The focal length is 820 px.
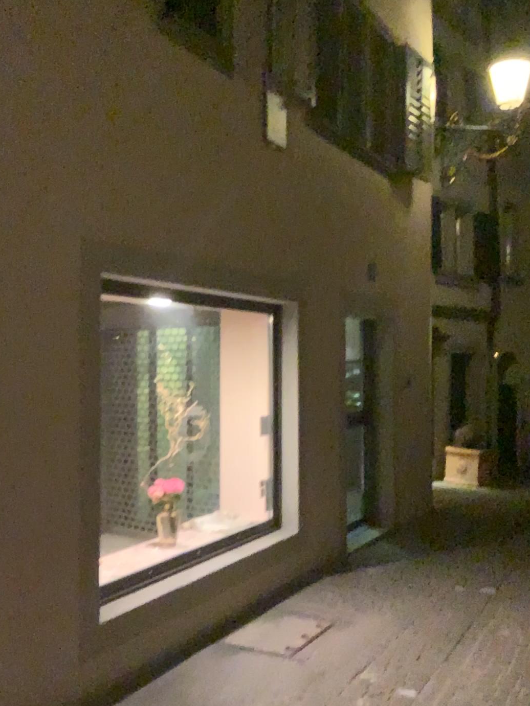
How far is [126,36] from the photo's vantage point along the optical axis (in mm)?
4183

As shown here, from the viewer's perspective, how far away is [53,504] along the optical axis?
3647 millimetres

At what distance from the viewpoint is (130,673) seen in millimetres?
4166

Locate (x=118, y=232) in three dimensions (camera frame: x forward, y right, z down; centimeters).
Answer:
(412, -74, -61)

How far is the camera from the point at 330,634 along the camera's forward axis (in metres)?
4.96

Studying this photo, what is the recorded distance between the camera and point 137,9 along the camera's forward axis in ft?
14.1

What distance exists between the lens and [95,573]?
4057 mm

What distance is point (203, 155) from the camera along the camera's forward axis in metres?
4.88

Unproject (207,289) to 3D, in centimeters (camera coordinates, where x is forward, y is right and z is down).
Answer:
(492, -35, -38)

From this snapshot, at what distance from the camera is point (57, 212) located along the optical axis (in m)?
3.68

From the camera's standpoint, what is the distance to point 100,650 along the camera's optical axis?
392 cm

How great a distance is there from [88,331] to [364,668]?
2.32 m

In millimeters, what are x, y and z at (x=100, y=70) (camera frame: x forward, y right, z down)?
(3966, -802, -1369)
